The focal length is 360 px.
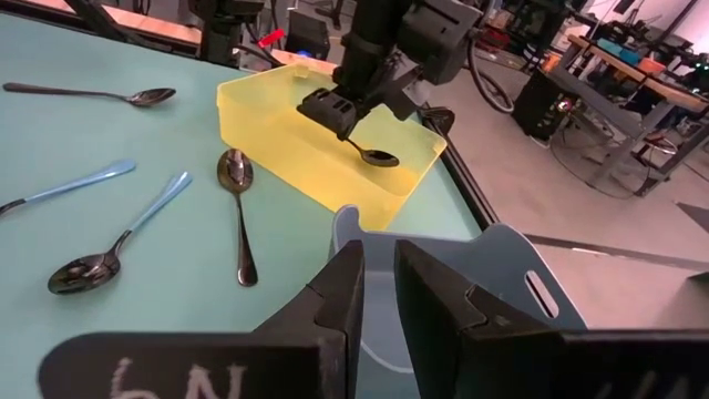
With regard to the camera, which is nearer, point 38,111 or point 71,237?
point 71,237

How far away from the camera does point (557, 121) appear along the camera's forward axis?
322.4 cm

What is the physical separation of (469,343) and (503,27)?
19.626ft

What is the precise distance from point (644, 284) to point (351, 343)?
8.579 feet

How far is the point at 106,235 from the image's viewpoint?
302 mm

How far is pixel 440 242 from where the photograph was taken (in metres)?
0.354

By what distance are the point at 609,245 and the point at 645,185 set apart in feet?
4.012

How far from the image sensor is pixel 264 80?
0.473 m

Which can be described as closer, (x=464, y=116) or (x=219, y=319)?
(x=219, y=319)

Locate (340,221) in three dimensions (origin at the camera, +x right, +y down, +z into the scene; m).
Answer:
(-0.010, 0.020, 0.296)

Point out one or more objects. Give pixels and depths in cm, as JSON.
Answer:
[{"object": "black-handled spoon", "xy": [377, 156], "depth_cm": 49.6}]

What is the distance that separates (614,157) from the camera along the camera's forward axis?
9.407 ft

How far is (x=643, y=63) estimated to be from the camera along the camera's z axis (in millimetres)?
2751

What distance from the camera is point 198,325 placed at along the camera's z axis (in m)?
0.271

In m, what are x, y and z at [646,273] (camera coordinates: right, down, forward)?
(1.741, 0.453, 2.118)

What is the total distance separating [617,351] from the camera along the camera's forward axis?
35mm

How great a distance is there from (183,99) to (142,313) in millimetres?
324

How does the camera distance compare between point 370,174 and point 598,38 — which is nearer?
point 370,174
